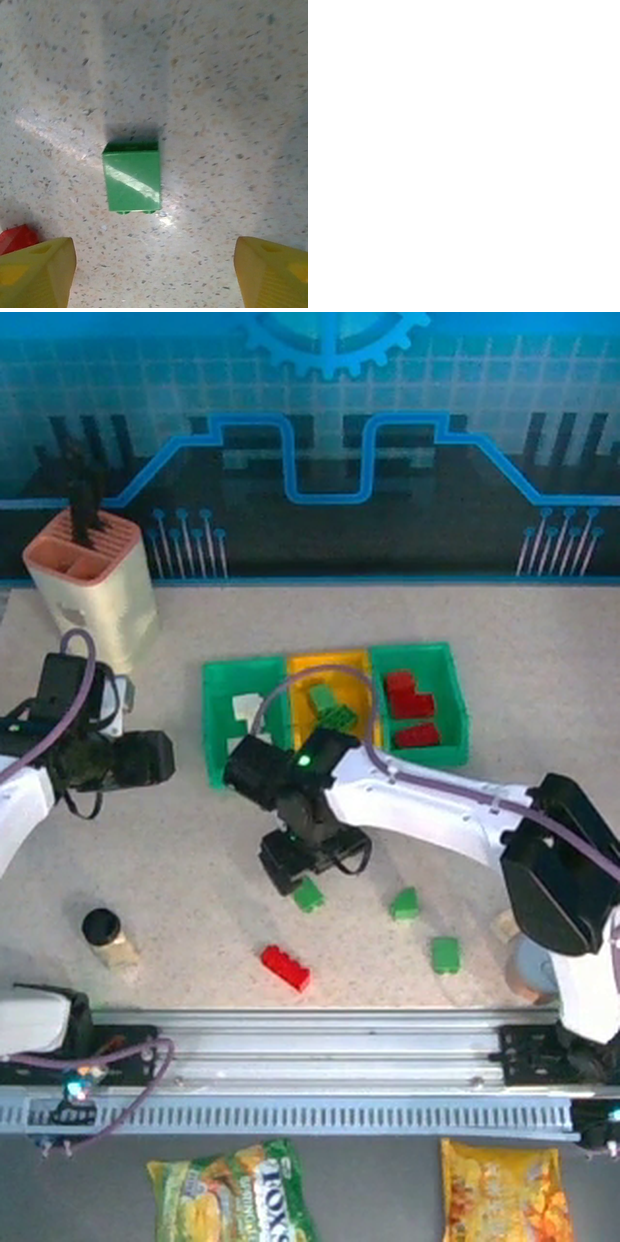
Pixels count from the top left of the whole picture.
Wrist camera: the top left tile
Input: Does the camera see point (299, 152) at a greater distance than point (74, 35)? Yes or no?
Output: Yes.
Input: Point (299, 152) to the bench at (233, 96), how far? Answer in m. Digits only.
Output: 0.055
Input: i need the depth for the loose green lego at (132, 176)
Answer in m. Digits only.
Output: 0.142
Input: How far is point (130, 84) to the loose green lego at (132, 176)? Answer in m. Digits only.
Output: 0.051
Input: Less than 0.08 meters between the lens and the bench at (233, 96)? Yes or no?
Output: No.
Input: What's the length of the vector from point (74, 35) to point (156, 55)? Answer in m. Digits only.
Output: 0.043
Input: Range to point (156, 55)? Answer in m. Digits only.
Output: 0.132
